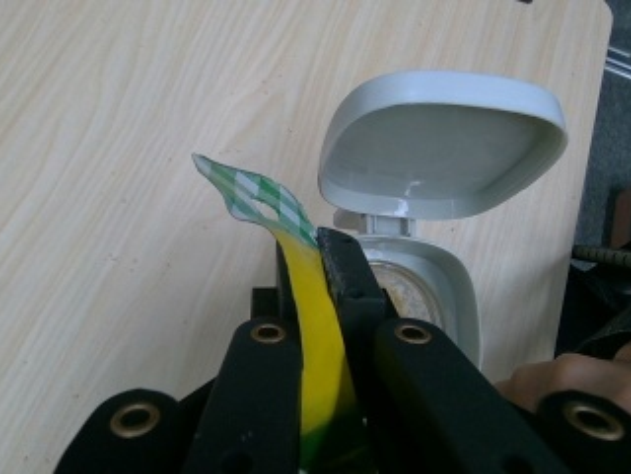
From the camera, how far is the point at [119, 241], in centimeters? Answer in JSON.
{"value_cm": 27.1}
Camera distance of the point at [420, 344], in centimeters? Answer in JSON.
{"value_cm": 7.2}
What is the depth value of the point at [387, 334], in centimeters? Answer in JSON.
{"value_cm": 7.4}
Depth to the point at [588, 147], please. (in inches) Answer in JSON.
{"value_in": 13.8}
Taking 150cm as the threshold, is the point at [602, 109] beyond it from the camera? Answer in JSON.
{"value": false}
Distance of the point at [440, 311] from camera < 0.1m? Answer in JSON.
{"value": false}
